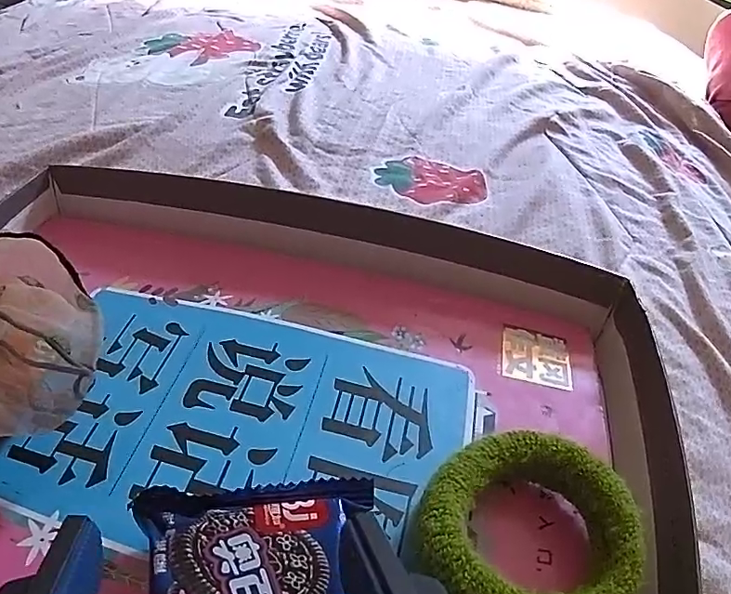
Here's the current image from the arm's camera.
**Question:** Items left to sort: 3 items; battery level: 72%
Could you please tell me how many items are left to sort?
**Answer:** There are 3 items left to sort.

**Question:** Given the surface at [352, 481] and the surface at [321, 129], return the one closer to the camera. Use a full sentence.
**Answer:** Between the surface at [352, 481] and the surface at [321, 129], the one closer to the camera is the surface at [352, 481].

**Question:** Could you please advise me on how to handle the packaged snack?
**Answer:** Grip it gently so that the contents aren't crushed and the wrapper doesn't tear.

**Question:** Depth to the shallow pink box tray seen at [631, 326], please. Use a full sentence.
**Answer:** The shallow pink box tray seen at [631, 326] sits 0.240 m from the camera.

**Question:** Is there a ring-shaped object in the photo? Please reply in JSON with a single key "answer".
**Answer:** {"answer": "yes"}

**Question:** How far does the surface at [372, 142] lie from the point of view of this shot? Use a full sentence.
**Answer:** Looking through the camera, the surface at [372, 142] is about 0.385 m away.

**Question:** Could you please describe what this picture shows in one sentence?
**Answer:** A gripper is at a blue packaged cookie snack in a shallow pink-lined box, which also holds a fuzzy green ring, a blue card with Chinese characters and a rounded patterned object, all on a strawberry-print bedspread.

